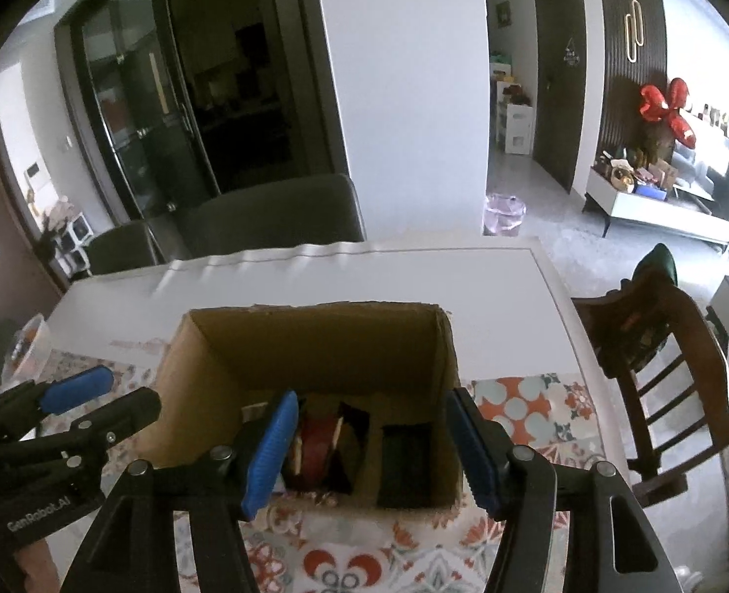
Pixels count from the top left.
Find the real distance, not the image one, between the spot at pixel (236,450) and the spot at pixel (430,566). Tell me briefly.

It's about 24.5 cm.

How far off is the spot at pixel (335,564) from the dark green packet located at (407,455)? Tell me briefly.

About 13.3 cm, straight-line.

As seen in the photo, which lies farther from the camera: the dark green packet located at (407,455) or the spot at pixel (188,445)? Tell me briefly.

The dark green packet located at (407,455) is the more distant one.

Compute the depth of the spot at pixel (430,566) in camera coordinates. Tell me briefly.

18.9 cm, roughly.

I want to know how far the spot at pixel (236,450) is from the camera. Tell me briefly.

Maybe 7.9 cm.

Give me the depth of the spot at pixel (171,182). Tell me briefly.

Maybe 136.5 cm.

Check: the spot at pixel (114,266) nearer than 200 cm to camera? True or false?

true

How far into the scene is the spot at pixel (619,358), counting from the camera? Tell me briefly.

It's 40.9 cm away.

